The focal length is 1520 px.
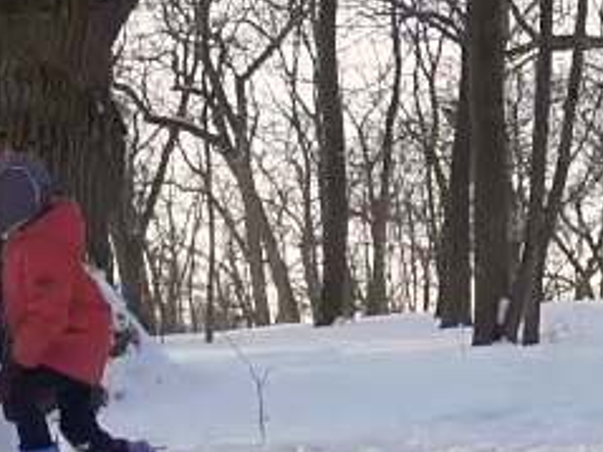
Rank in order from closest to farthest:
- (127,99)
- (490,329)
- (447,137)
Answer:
(490,329) < (127,99) < (447,137)

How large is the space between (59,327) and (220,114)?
22.3 meters

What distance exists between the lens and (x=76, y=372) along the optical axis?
505cm

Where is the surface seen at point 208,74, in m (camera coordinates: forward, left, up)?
(27.69, 1.71, 2.77)

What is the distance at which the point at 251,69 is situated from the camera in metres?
29.4

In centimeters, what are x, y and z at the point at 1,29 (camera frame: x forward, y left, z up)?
(756, 151, 99)

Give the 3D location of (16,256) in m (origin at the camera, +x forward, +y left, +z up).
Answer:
(5.04, 0.95, -0.10)

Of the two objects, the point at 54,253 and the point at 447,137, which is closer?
the point at 54,253

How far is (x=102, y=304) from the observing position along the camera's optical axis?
516 cm

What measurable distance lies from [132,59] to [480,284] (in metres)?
16.4

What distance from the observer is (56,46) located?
7.62m

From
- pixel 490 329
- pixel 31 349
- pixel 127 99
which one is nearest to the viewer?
pixel 31 349

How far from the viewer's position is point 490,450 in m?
5.53

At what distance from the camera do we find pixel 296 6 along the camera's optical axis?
27.4 meters

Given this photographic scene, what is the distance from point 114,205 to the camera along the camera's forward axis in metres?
8.21

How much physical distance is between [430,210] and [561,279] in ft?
19.0

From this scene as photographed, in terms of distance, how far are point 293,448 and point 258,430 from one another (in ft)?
2.27

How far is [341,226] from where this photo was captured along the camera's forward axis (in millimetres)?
19626

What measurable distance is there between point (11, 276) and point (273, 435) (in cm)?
176

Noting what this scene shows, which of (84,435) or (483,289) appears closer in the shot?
(84,435)

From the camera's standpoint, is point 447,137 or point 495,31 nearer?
point 495,31

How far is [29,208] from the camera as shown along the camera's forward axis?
5.01m

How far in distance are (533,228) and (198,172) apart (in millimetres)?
27357
